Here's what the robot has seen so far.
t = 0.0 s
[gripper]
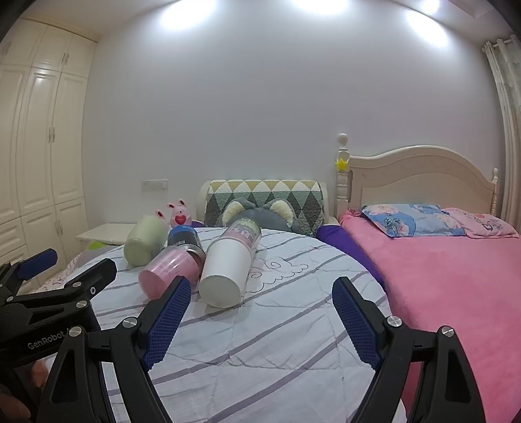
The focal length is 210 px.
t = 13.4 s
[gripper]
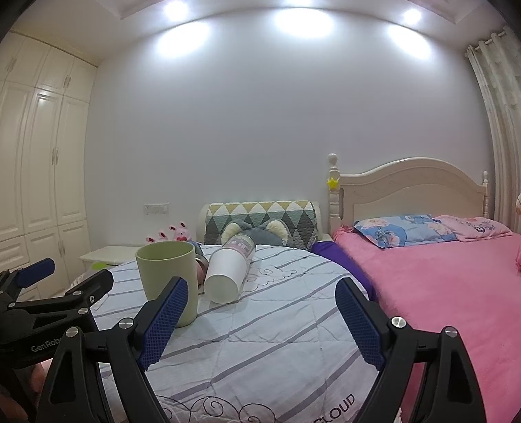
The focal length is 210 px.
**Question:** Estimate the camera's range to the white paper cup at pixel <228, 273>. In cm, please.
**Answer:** 29.9 cm

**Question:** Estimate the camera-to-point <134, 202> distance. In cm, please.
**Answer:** 152.4 cm

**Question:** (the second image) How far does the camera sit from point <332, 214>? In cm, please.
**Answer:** 133.8 cm

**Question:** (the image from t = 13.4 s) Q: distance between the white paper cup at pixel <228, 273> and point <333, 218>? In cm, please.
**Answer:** 115.8 cm

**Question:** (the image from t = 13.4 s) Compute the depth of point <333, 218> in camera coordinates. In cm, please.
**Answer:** 133.1 cm

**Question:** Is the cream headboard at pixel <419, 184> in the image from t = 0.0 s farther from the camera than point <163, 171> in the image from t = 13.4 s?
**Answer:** no

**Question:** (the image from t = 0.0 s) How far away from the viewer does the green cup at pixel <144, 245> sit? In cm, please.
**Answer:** 33.4 cm

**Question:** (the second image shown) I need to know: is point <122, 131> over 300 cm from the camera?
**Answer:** no

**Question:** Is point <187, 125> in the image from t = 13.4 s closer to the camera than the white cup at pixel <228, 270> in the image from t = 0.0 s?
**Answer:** no

